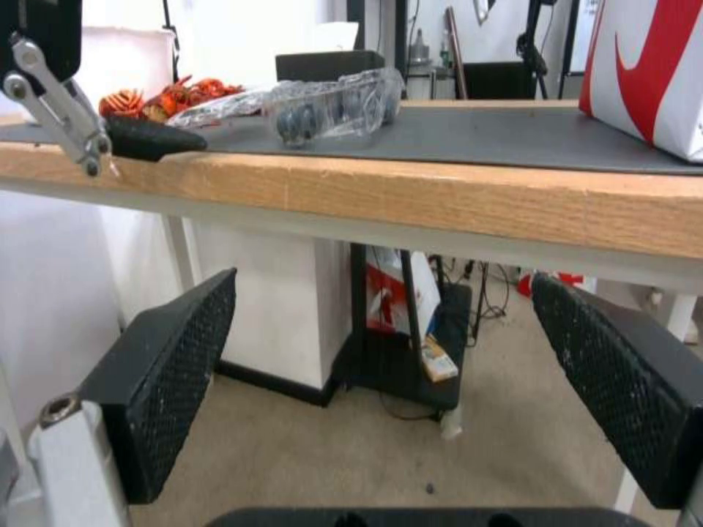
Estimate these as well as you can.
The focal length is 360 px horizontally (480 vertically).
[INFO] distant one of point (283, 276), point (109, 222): point (109, 222)
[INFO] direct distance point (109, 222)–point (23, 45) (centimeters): 144.4
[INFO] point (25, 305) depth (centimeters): 120.4
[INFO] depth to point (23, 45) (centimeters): 18.8
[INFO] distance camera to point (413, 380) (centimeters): 117.5
